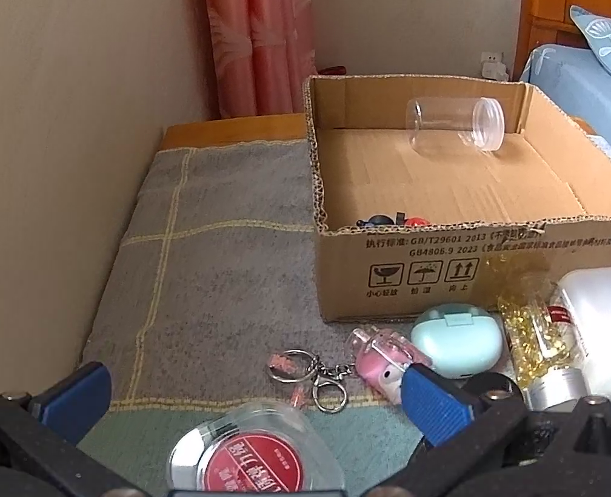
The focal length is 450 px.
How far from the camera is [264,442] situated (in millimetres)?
193

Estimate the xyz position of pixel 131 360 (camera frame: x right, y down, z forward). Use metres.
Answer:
(-0.111, 0.073, 0.271)

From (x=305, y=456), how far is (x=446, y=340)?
114 millimetres

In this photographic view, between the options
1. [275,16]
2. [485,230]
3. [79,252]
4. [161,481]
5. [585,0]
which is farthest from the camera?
[585,0]

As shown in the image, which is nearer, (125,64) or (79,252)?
(79,252)

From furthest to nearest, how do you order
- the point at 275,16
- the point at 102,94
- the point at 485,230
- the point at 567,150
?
the point at 275,16, the point at 567,150, the point at 102,94, the point at 485,230

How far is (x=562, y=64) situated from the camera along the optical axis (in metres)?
1.03

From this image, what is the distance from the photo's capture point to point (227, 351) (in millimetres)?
277

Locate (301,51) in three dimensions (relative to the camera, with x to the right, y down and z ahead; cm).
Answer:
(-0.1, -48.0, 103.3)

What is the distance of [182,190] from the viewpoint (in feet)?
1.33

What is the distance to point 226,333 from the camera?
11.26 inches

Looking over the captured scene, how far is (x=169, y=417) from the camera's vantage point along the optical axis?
9.53 inches

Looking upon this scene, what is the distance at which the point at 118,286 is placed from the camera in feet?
1.05

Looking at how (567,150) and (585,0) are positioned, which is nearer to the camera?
(567,150)

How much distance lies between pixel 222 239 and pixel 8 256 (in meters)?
0.17

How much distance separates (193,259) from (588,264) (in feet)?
0.95

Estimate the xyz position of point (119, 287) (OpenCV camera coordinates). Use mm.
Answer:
(-140, 29, 321)

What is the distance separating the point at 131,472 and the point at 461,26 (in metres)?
1.52

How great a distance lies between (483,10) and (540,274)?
1358 millimetres

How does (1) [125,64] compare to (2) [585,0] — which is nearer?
(1) [125,64]

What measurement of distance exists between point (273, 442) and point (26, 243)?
175mm

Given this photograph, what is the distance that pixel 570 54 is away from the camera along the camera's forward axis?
3.544ft

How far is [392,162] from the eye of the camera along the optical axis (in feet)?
1.34
